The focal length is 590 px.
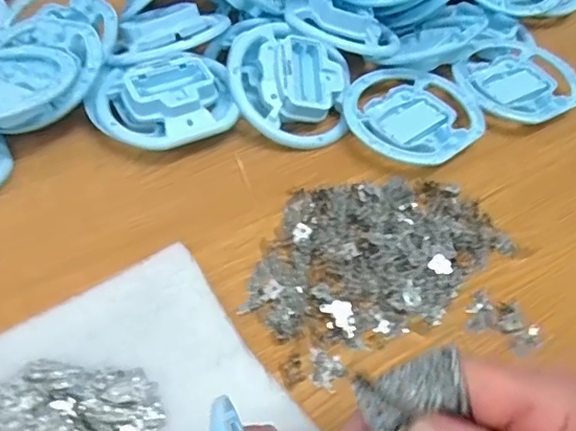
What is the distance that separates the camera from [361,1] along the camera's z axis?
48.9 cm

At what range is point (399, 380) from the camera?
204 mm

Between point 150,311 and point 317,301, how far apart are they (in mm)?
98

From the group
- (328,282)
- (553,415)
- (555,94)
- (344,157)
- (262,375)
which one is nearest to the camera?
(553,415)

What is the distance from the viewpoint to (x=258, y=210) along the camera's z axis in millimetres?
408

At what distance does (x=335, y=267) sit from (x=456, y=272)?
0.255 feet

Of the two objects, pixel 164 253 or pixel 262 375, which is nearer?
pixel 262 375

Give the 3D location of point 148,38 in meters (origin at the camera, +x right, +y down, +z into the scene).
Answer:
(-0.107, -0.136, 0.450)

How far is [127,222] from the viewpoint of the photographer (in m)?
0.402

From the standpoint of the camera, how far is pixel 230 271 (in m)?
0.372

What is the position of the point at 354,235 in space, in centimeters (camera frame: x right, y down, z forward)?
(4.4, 1.4, 39.0)

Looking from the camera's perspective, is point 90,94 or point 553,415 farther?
point 90,94

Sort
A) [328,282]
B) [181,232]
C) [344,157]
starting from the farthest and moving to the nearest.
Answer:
1. [344,157]
2. [181,232]
3. [328,282]

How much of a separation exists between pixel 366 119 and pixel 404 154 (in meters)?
0.045

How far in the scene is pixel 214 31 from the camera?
0.470 meters

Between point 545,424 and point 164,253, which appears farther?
point 164,253

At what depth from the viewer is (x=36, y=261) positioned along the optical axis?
14.81 inches

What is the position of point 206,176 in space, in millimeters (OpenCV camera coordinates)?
(-59, -29, 426)

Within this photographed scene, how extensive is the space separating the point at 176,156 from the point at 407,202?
0.171 meters

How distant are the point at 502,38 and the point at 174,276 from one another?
1.222 ft

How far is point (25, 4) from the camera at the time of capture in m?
0.483

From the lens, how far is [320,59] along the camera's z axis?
45.1cm

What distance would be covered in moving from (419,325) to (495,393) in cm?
15.5
